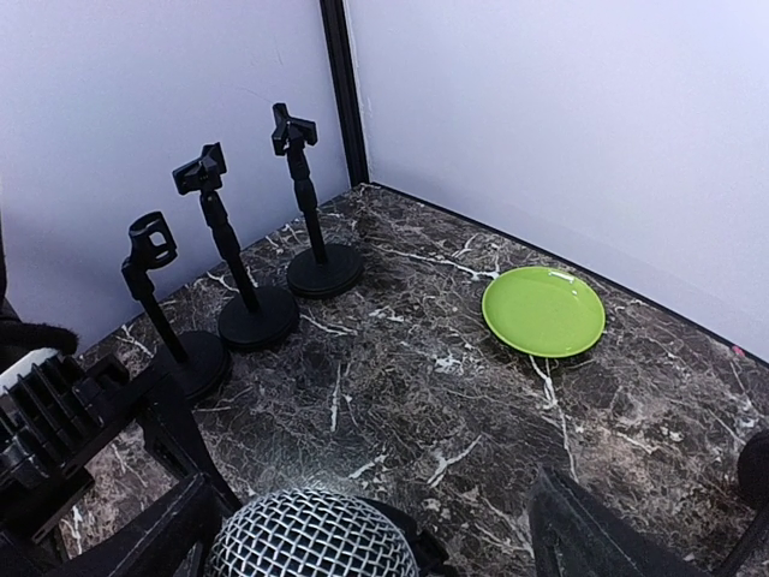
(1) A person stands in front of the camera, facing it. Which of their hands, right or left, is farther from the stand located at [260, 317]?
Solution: Left
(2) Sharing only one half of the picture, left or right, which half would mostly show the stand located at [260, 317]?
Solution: Left
